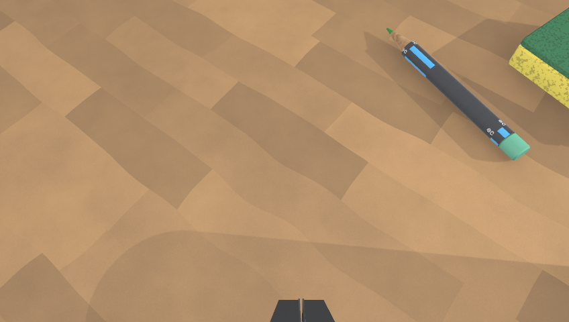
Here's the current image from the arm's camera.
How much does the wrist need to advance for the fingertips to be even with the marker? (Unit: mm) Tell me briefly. Around 177 mm forward.
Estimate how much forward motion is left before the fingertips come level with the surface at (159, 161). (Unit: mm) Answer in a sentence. The surface at (159, 161) is 150 mm ahead.
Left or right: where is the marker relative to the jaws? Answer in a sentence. I'd say right.
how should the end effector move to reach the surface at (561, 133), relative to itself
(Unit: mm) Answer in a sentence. Travel 200 mm right, 13 mm up and 164 mm forward.
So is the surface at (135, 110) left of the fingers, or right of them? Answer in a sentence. For the surface at (135, 110), it's left.
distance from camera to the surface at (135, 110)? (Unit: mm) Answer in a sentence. It's roughly 327 mm from the lens.
